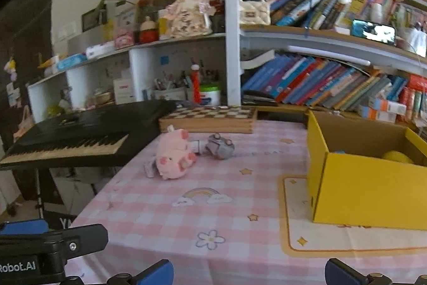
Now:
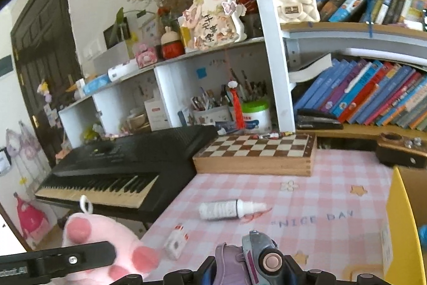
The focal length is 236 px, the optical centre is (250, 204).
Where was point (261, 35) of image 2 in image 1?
[222, 32]
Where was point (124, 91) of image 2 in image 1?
[93, 71]
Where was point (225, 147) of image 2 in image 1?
[185, 113]
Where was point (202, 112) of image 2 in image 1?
[163, 91]
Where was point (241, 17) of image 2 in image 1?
[210, 16]
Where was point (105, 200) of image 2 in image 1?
[79, 153]
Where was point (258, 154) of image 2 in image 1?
[212, 117]
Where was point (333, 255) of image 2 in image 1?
[270, 170]
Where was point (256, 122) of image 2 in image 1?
[209, 99]
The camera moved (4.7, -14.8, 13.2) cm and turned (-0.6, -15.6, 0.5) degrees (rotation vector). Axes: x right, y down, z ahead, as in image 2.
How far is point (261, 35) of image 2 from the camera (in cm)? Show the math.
Same point in image 1: (222, 32)
Lens distortion: too large to triangulate
Estimated depth ≈ 51.1 cm
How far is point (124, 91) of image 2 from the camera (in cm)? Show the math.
Same point in image 1: (93, 71)
Lens distortion: too large to triangulate
Estimated depth ≈ 93.2 cm
